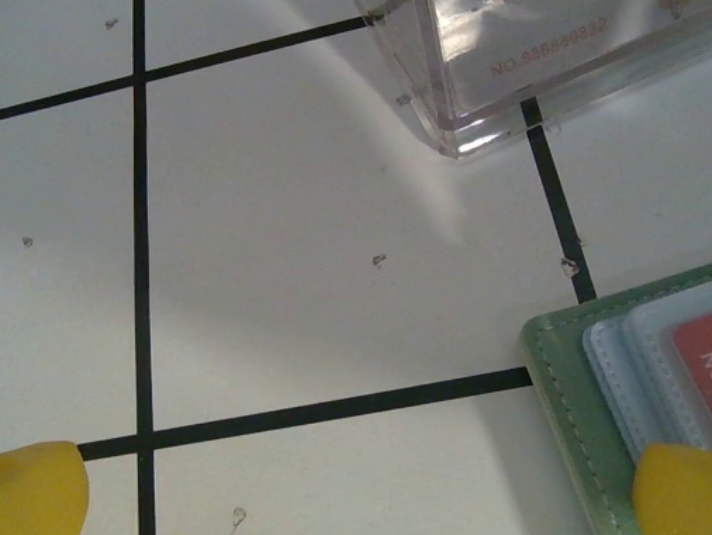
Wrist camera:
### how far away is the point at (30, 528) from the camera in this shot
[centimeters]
approx. 7.9 centimeters

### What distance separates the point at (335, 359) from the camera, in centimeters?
approx. 12.1 centimeters

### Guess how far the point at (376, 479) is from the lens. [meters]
approx. 0.112 meters

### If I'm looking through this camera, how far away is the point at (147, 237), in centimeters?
approx. 14.0 centimeters

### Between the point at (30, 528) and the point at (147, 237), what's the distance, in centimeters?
approx. 7.6 centimeters

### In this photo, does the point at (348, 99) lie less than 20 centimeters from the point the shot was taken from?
yes

